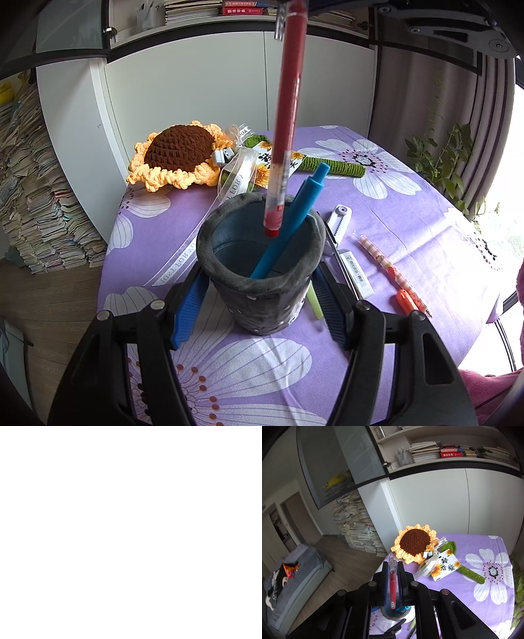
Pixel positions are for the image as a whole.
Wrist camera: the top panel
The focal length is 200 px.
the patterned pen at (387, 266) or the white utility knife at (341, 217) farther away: The white utility knife.
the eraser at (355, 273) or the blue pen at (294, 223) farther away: The eraser.
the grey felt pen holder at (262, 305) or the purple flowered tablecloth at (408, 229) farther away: The purple flowered tablecloth.
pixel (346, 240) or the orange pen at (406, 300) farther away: Pixel (346, 240).
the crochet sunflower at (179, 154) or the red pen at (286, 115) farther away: The crochet sunflower.
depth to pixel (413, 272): 7.0 inches.
